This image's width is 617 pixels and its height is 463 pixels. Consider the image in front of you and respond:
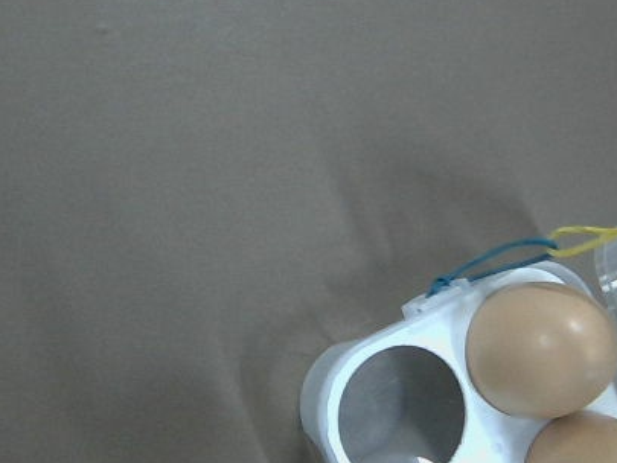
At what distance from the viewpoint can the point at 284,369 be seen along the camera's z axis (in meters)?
0.233

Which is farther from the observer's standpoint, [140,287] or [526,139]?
[526,139]

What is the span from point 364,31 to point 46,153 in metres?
0.116

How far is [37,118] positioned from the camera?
0.226m

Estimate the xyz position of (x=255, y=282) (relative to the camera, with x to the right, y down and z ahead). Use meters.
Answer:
(-0.017, 0.017, 0.234)

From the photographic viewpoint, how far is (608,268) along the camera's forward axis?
0.797 ft

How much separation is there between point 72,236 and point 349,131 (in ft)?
0.320

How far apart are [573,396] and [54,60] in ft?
0.621

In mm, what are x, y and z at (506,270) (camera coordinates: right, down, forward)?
(64, 12, 223)

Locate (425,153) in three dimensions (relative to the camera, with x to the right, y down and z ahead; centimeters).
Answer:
(4.3, -2.9, 25.5)

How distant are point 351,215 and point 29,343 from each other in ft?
0.355

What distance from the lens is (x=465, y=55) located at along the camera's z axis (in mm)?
265

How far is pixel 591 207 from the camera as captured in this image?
0.883 ft

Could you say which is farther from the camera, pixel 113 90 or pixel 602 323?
pixel 113 90

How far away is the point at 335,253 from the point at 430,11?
10.0cm

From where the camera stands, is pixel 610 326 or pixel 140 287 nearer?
pixel 610 326

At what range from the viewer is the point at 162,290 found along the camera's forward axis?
22.7cm

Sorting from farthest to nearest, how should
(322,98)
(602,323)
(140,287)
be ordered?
(322,98) > (140,287) > (602,323)

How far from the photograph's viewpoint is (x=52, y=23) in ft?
0.757

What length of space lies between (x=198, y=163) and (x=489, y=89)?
0.114m

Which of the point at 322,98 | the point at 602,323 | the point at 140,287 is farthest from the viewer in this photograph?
the point at 322,98

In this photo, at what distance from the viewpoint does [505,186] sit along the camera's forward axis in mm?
261

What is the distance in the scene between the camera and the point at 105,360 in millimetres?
221
